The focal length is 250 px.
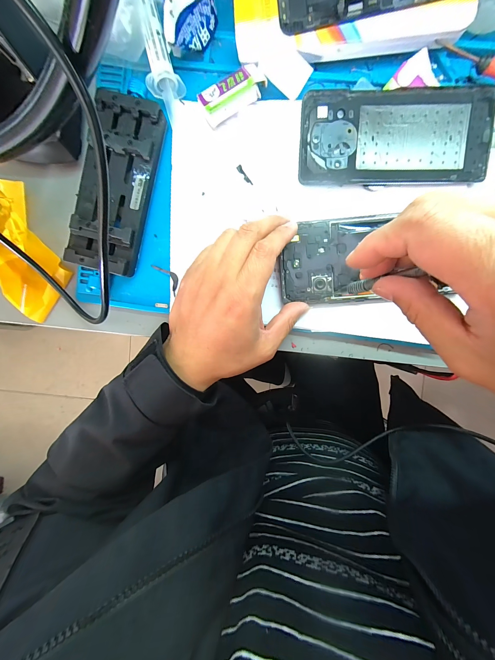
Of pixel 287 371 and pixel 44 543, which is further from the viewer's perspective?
pixel 287 371

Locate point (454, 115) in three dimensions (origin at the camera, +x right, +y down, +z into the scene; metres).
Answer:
(0.176, -0.182, 0.214)

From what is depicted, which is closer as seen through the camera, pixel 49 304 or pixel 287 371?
pixel 49 304

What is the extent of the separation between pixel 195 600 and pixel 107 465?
5.07 inches

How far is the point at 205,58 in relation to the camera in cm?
23.1

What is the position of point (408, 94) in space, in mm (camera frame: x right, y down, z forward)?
(137, -200, 213)

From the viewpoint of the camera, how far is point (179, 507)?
18.6 cm

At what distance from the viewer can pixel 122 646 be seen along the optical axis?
127mm

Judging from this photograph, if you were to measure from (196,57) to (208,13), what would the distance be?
2.9 cm

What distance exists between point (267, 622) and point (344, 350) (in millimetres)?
201

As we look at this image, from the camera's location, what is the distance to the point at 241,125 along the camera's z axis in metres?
0.232

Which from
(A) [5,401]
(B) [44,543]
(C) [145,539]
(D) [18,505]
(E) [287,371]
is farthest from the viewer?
(A) [5,401]

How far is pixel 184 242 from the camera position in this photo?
24.1 cm

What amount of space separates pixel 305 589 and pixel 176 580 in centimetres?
9.2

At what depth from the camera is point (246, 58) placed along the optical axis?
0.216m

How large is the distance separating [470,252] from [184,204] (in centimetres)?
22.5

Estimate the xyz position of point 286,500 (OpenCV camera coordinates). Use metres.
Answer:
(0.040, 0.177, 0.261)

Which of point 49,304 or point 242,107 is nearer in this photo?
point 242,107

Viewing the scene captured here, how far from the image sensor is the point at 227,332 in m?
0.193

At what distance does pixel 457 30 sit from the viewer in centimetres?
19.8

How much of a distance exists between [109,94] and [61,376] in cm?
114.1

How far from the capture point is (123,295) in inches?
9.79

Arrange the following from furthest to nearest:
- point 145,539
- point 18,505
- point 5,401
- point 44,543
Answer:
point 5,401
point 18,505
point 44,543
point 145,539
